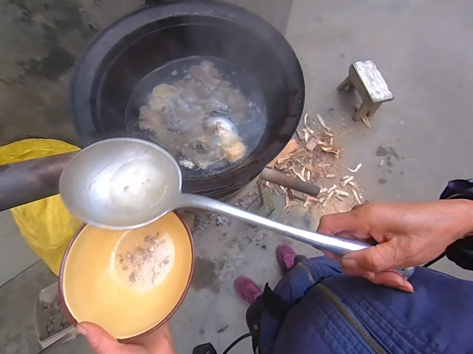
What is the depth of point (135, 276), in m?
0.295
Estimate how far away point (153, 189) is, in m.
0.211
